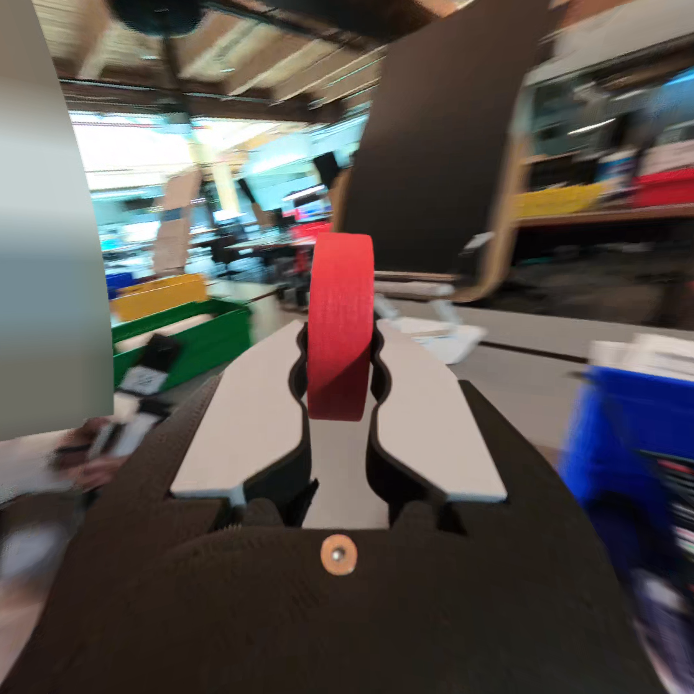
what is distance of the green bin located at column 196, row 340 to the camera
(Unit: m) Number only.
0.593
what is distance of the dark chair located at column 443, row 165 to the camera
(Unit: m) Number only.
0.460
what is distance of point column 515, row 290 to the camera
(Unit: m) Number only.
2.633
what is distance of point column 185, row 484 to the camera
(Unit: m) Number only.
0.064
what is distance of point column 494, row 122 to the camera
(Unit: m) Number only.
0.416
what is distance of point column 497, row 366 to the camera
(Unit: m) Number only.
0.500
